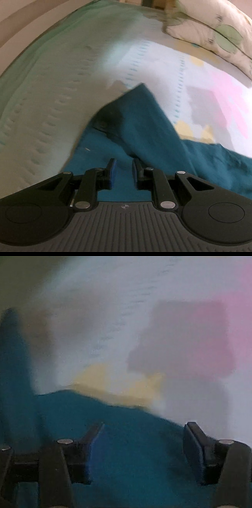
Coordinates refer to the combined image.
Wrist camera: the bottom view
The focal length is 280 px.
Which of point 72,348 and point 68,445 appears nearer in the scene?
point 68,445

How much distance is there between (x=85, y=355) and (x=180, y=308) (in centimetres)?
15.4

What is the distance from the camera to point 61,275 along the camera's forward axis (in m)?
0.563

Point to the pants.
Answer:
[12,357]

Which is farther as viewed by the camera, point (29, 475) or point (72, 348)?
point (72, 348)

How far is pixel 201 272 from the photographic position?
443mm

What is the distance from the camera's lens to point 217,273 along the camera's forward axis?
0.431 meters

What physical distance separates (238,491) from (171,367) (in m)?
0.302

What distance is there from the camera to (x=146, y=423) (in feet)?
1.002

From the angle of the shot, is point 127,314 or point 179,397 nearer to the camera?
point 179,397

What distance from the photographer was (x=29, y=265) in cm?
63.3

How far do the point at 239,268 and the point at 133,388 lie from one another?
0.870ft

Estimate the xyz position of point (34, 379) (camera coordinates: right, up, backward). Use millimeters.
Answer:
(-134, 3, -413)

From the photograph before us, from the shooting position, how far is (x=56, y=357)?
0.430m

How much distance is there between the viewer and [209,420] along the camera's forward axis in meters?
0.308

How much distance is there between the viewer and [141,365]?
14.88 inches

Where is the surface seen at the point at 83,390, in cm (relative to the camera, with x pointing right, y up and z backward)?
(-5.5, -1.1, -37.3)

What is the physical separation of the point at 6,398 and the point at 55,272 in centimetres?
32.1
